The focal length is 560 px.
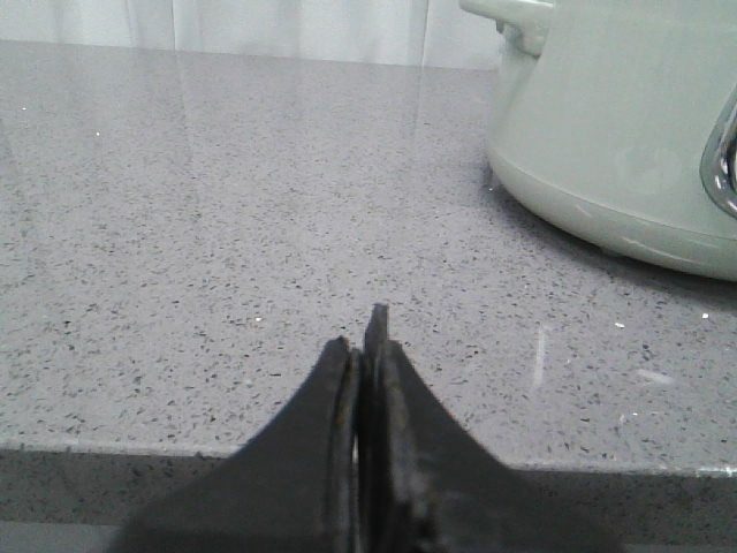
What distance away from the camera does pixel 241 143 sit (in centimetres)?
43.7

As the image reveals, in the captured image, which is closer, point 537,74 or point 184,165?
point 537,74

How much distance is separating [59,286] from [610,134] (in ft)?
0.85

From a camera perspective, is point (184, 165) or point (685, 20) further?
point (184, 165)

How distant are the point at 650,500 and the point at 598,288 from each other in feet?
0.37

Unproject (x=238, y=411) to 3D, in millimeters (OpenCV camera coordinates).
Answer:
(-44, 54, 192)

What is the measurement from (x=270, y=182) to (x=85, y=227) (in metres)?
0.11

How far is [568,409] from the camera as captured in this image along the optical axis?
0.660 ft

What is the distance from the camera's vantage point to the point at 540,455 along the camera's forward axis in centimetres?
18.2

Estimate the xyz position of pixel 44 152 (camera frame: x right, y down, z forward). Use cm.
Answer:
(-22.6, -6.8, 39.6)

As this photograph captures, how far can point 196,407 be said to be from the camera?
0.19 meters

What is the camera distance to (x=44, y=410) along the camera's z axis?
18.9cm

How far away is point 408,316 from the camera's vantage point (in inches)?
9.69

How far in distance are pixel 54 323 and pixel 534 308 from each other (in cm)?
20.4

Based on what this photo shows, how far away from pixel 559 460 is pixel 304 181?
248 mm

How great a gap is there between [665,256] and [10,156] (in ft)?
1.34

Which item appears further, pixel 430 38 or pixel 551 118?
pixel 430 38

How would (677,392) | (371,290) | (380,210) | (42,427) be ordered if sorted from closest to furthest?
1. (42,427)
2. (677,392)
3. (371,290)
4. (380,210)

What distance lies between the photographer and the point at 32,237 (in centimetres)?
28.9

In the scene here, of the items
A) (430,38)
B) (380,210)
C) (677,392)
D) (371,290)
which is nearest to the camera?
(677,392)

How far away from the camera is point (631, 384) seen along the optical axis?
0.21 metres

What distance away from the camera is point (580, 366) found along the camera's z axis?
0.728 feet

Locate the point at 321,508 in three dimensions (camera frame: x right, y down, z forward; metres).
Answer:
(-0.005, 0.025, 0.055)
